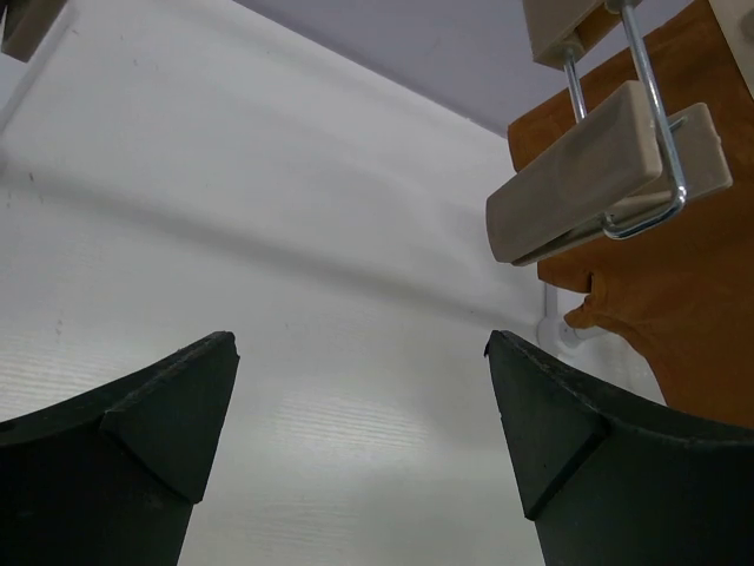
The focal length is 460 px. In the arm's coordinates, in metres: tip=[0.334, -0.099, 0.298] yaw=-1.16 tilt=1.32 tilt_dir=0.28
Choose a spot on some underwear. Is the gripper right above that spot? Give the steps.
Underwear: at (695, 296)
Going straight down, the gripper lands at: (217, 427)
Error right in the picture ≈ 0.328 m
Error up in the picture ≈ 0.095 m
Picture right, in the arm's axes = (cos(yaw), sin(yaw)) = (cos(-1.16), sin(-1.16)) = (0.399, -0.917)
Picture up, in the arm's axes = (-sin(yaw), cos(yaw)) = (0.917, 0.399)
Move = error right * picture right + error up * picture up = 0.328 * (0.399, -0.917) + 0.095 * (0.917, 0.399) = (0.218, -0.263) m
Goal = tip + move = (0.334, -0.099) + (0.218, -0.263) = (0.552, -0.362) m
Distance to move = sqrt(0.218^2 + (-0.263)^2) = 0.342 m
Lined up (within 0.02 m)? 0.342 >= 0.02, so no
